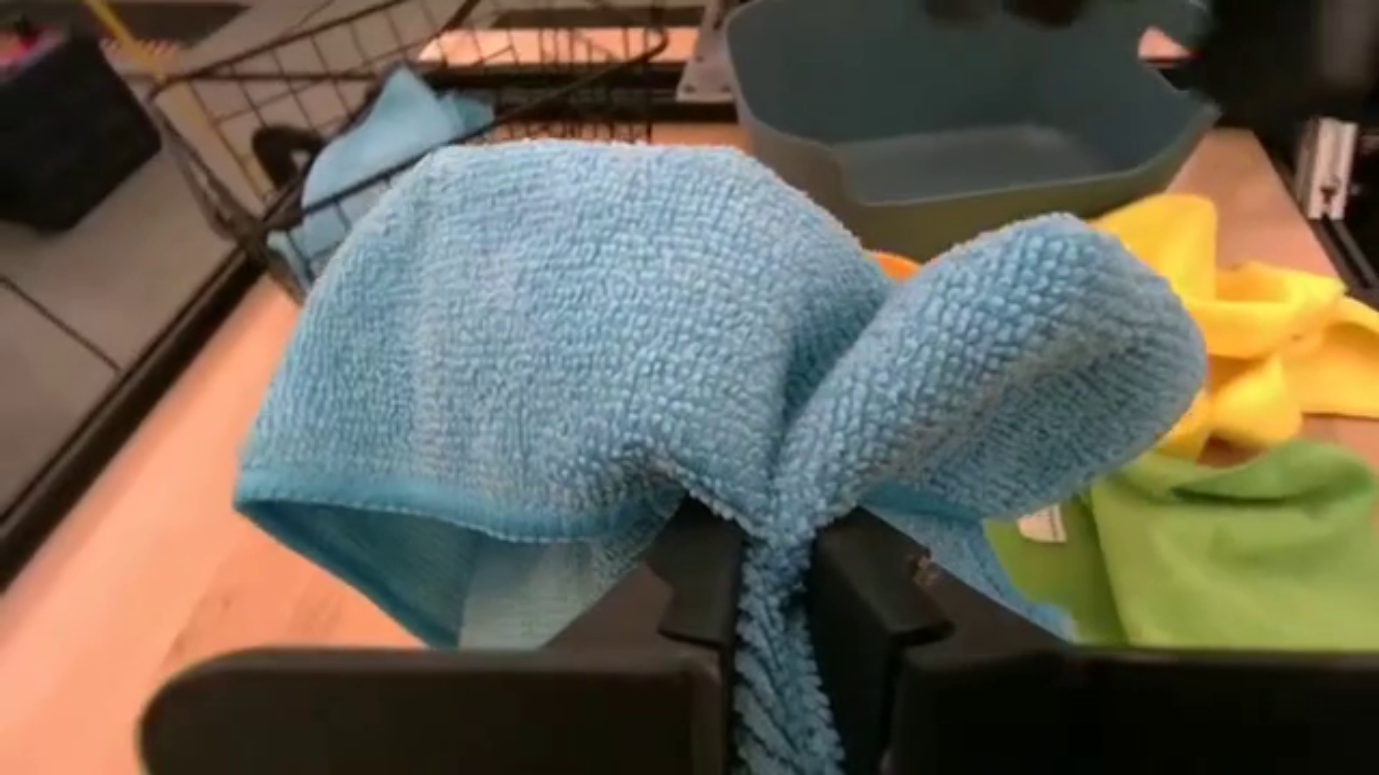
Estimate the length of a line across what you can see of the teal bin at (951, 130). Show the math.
Real span ≈ 25.1 cm
Opposite edges: (746, 130), (1207, 130)
Span in pixels = 1207 − 746 = 461 px
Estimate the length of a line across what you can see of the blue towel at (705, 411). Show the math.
Real span ≈ 11.0 cm
Opposite edges: (332, 261), (977, 521)
Span in pixels = √((977 − 332)² + (521 − 261)²) = 695 px
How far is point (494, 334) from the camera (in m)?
0.102
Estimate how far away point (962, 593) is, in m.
0.067
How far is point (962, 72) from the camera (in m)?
0.503
